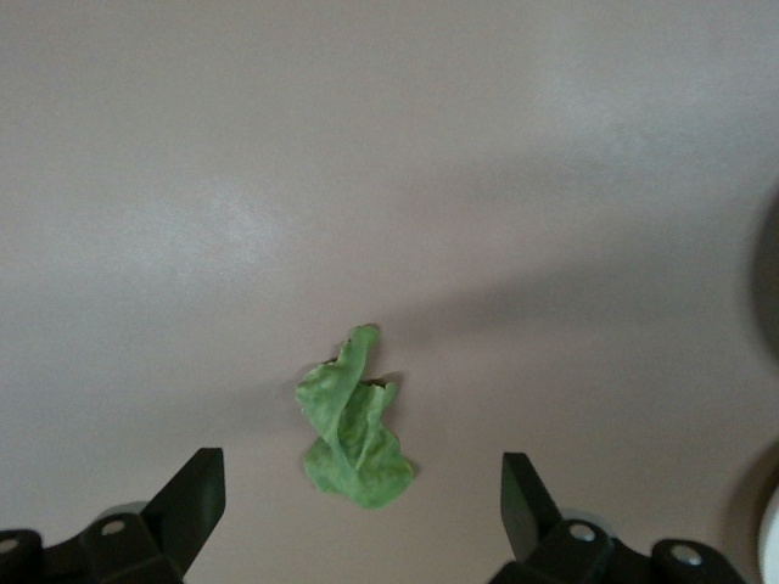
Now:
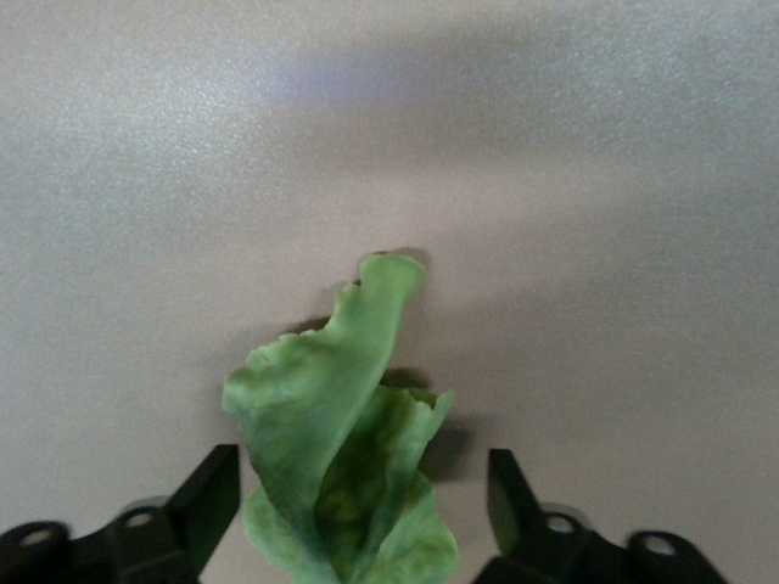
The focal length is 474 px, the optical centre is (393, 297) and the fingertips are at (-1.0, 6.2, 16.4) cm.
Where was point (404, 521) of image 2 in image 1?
[382, 453]
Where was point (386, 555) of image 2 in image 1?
[374, 466]
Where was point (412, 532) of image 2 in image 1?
[386, 460]
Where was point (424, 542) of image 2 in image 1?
[393, 467]
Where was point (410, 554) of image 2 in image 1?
[386, 469]
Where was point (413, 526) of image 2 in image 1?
[387, 458]
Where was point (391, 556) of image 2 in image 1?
[376, 468]
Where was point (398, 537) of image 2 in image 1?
[379, 460]
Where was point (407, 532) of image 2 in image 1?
[383, 459]
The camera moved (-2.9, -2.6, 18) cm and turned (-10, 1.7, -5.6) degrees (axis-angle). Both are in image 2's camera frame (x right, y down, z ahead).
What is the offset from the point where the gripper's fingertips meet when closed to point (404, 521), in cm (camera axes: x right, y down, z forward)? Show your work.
Same point in image 1: (382, 453)
Lens distortion: small
Corrected for the turn = (382, 453) rotated by (10, -1.7, 5.6) degrees = (358, 363)
Parallax in y = 363 - 521 = -158 px
Pixels from centre = 363 - 297 = 66 px
Depth = (focal length × move down - pixels from centre × move ahead) / parallax = (474 × (-2.6) - 66 × 18) / (-158) = (-1232.4 - 1188) / (-158) = -2420.4 / (-158) = 15.3 cm
Right of the camera = (x - centre x) × depth / focal length = (404 - 393) × 15.3 / 474 = 0.4 cm
Down from the camera = (y - centre y) × depth / focal length = (521 - 297) × 15.3 / 474 = 7.2 cm
Offset = (right, down, depth) - fingertips = (0.4, 7.2, 15.3) - (-1.0, 6.2, 16.4) = (1.4, 1.0, -1.1) cm
If I closed now, would that point be between the fingertips? maybe
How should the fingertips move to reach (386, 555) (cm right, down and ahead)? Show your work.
Same point in image 1: (374, 466)
Lens distortion: small
Corrected for the turn = (374, 466) rotated by (10, -1.7, 5.6) degrees = (349, 375)
Parallax in y = 375 - 555 = -180 px
Pixels from centre = 375 - 297 = 78 px
Depth = (focal length × move down - pixels from centre × move ahead) / parallax = (474 × (-2.6) - 78 × 18) / (-180) = (-1232.4 - 1404) / (-180) = -2636.4 / (-180) = 14.6 cm
Right of the camera = (x - centre x) × depth / focal length = (386 - 393) × 14.6 / 474 = -0.2 cm
Down from the camera = (y - centre y) × depth / focal length = (555 - 297) × 14.6 / 474 = 7.9 cm
Offset = (right, down, depth) - fingertips = (-0.2, 7.9, 14.6) - (-1.0, 6.2, 16.4) = (0.8, 1.7, -1.8) cm
If I closed now, would that point be between the fingertips? maybe
